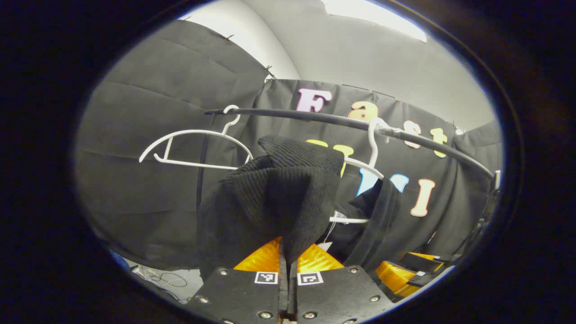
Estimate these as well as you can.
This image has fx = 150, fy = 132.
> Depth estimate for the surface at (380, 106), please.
approx. 87.0cm
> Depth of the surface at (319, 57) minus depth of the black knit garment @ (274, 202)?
approx. 178.2cm
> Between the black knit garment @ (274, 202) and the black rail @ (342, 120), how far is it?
approx. 21.2cm
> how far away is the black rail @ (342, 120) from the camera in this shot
approx. 24.4cm
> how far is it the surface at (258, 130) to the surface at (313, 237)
approx. 110.3cm
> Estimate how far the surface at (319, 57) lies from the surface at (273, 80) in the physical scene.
approx. 162.4cm
